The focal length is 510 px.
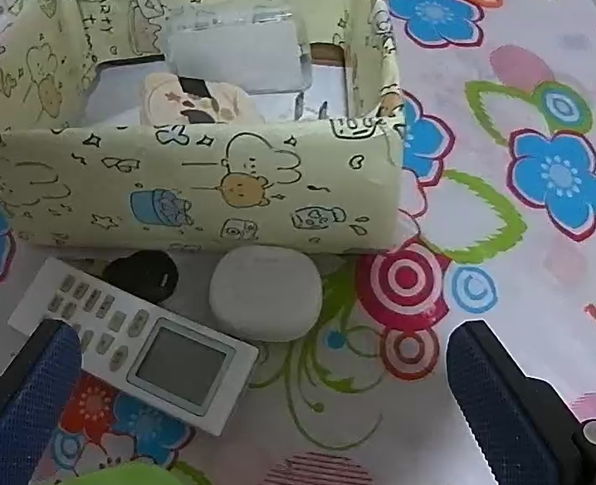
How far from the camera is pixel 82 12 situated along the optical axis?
0.284 m

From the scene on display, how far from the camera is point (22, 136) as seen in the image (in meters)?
0.181

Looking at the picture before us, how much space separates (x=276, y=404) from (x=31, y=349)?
150 mm

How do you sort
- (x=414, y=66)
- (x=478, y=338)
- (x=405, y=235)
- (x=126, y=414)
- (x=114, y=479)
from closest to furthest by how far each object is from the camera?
(x=478, y=338)
(x=114, y=479)
(x=126, y=414)
(x=405, y=235)
(x=414, y=66)

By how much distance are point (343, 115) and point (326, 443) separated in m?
0.188

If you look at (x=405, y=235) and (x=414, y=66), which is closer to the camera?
(x=405, y=235)

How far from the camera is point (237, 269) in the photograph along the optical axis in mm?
242

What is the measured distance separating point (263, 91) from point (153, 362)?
178 mm

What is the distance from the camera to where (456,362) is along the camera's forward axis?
0.112 meters

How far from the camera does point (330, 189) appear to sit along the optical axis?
0.672 ft

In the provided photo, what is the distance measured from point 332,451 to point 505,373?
5.64 inches

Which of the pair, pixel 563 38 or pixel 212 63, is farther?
pixel 563 38

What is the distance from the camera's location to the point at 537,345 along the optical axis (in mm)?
239

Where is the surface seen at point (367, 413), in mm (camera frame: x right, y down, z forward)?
(32, 79, 225)

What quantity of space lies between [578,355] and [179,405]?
198mm

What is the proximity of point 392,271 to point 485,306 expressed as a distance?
0.171 ft

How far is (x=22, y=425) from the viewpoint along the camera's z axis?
81mm

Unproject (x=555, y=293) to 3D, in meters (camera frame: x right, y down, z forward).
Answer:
(0.140, 0.030, 0.252)

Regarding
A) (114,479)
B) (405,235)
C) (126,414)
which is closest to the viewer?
(114,479)

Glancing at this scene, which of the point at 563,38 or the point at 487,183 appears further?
the point at 563,38

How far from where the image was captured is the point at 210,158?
188mm

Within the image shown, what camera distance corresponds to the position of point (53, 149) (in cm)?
18.6

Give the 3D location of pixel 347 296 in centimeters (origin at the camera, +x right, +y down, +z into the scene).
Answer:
(2.5, 2.7, 25.5)
